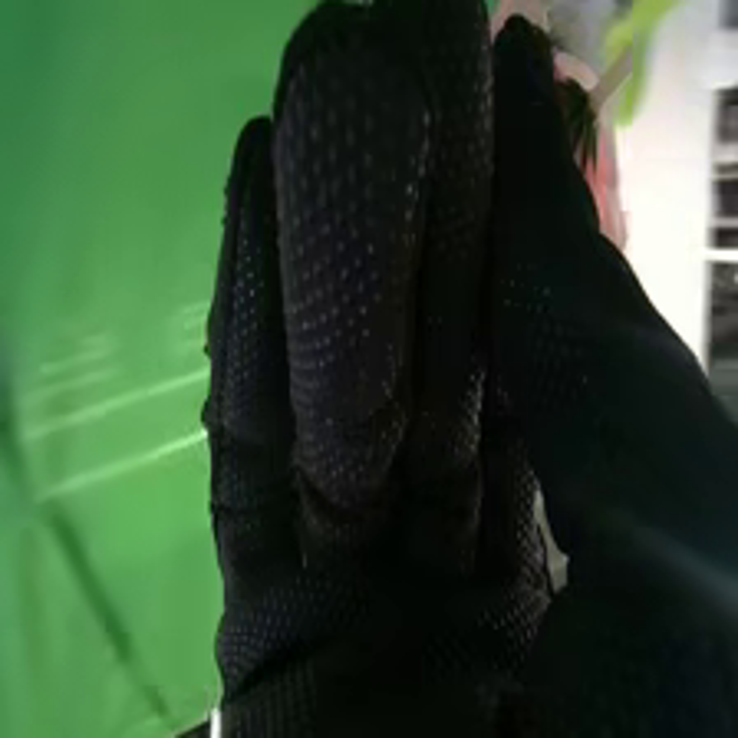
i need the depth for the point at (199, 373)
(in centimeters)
112.6 cm
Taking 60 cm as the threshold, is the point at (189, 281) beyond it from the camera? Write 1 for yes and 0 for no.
1
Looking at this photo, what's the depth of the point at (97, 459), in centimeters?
107.1 cm
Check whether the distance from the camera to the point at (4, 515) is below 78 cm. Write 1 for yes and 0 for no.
0
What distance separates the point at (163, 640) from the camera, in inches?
47.8 in
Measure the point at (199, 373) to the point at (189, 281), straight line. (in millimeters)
159 mm
